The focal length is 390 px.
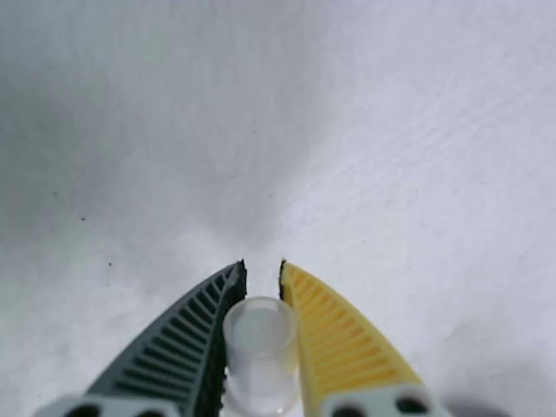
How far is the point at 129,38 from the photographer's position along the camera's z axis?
12.7 cm

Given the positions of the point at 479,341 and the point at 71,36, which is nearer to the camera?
the point at 71,36

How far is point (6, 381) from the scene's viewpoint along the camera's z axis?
6.42 inches

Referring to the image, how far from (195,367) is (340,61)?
108mm

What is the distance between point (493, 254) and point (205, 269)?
4.75 inches

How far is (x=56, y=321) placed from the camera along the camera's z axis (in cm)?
15.7

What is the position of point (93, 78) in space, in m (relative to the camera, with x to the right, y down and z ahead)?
(-0.061, -0.044, 0.130)

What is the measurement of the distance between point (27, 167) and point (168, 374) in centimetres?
9.6

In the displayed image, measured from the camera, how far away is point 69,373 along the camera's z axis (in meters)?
0.165

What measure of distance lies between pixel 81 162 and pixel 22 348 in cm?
8.3

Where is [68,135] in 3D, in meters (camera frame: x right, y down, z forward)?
(-0.072, -0.026, 0.136)

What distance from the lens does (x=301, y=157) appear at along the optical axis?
14.7 centimetres

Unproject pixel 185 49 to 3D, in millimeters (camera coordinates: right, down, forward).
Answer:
(-30, -54, 130)

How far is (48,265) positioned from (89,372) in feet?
0.166

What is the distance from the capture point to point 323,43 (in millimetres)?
135

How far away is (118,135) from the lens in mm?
137

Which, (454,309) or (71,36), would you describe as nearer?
(71,36)

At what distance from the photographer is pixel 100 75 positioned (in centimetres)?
13.0

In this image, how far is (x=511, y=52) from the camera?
0.141m

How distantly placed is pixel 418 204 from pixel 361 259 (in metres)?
0.032
